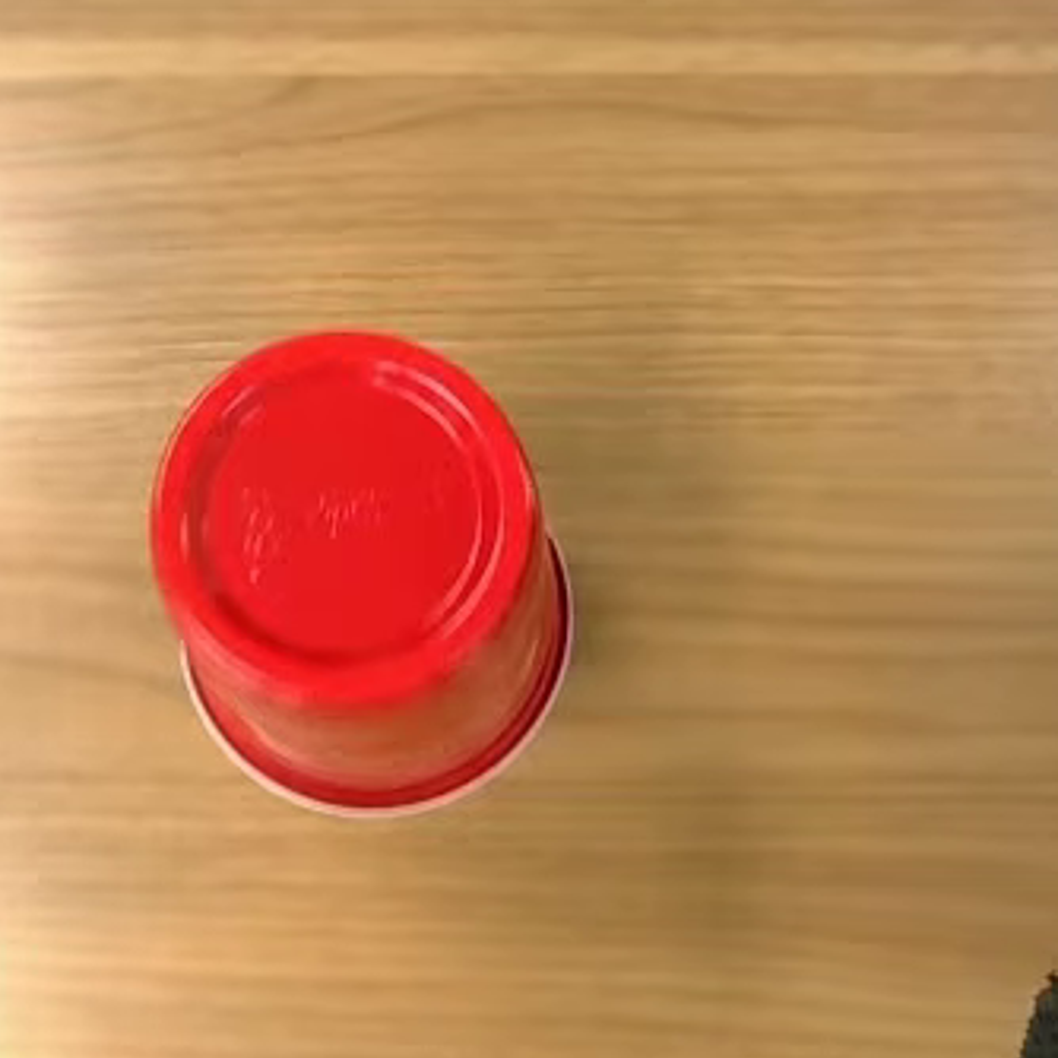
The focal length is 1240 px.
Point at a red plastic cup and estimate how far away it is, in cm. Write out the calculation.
Pixel: (362, 574)
Edges: (177, 625), (543, 522)
Size in the image = √((543 - 177)² + (625 - 522)²) = 380 px
True size ≈ 6.0 cm
Distance from the camera = focal length · true size / size in the image = 1240 · 6.0 / 380 = 19.6 cm
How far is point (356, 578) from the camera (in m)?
0.194
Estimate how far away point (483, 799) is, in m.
0.300
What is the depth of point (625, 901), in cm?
29.6
